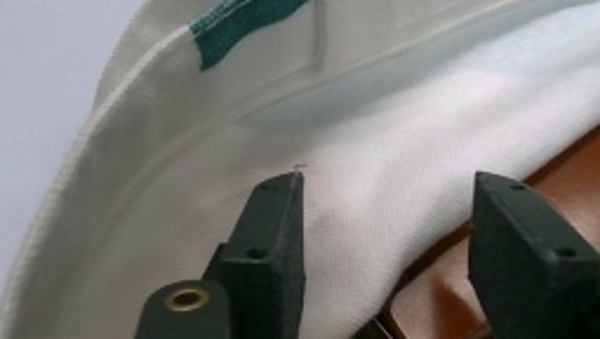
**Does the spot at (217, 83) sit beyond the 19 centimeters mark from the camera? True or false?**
false

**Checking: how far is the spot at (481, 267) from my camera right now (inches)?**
3.7 inches or so.

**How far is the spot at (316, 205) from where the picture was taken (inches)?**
5.1 inches or so.

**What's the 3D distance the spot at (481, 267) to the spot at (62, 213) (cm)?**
Estimated: 8.4 centimeters.

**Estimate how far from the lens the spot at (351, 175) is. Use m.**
Maybe 0.136 meters.

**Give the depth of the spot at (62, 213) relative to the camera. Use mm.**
Depth: 106 millimeters.

